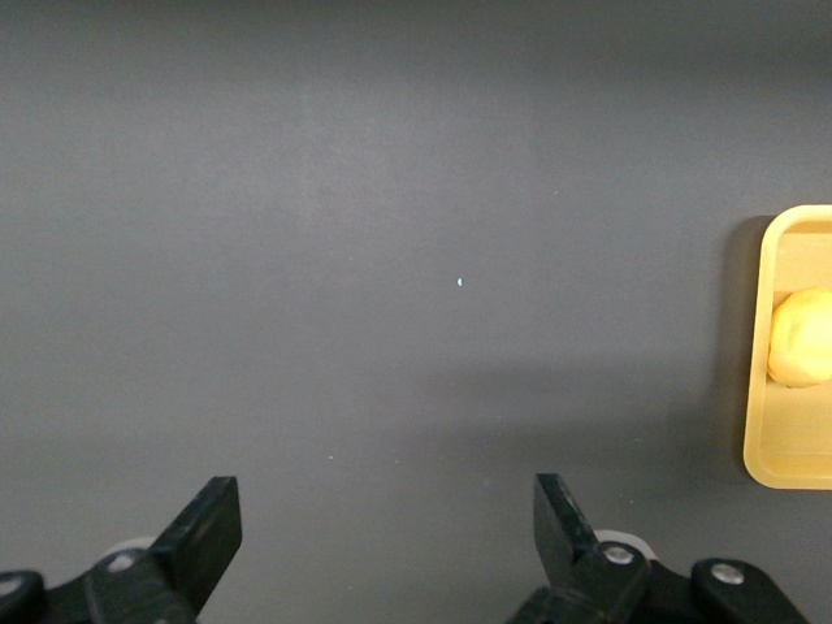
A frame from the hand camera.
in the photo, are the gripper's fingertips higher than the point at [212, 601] Yes.
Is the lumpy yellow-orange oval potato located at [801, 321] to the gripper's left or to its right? Right.
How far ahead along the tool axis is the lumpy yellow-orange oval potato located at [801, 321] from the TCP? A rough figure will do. 11in.
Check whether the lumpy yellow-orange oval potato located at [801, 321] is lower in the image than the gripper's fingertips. No.
